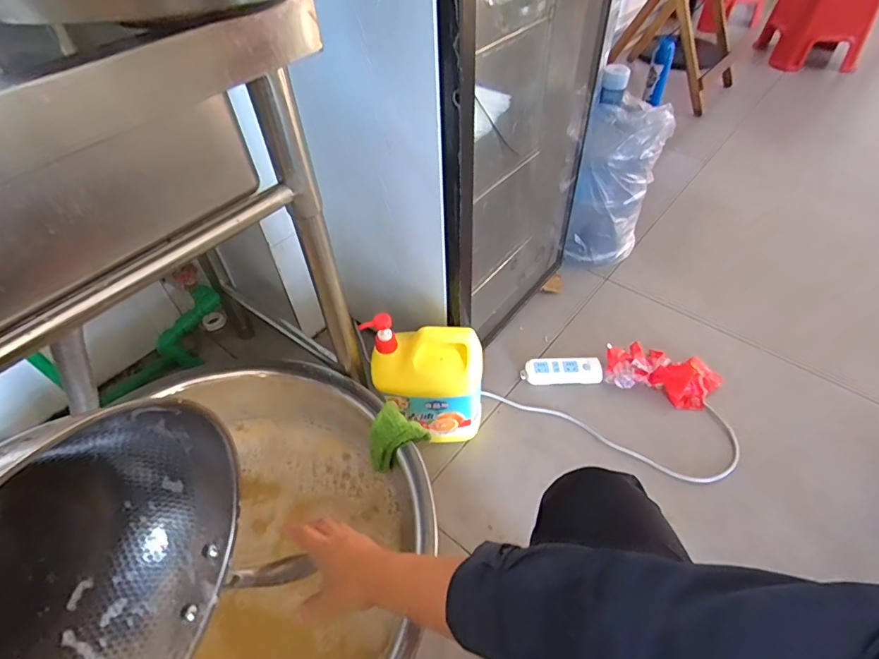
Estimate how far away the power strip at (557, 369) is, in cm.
105.0
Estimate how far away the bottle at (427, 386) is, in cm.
86.8
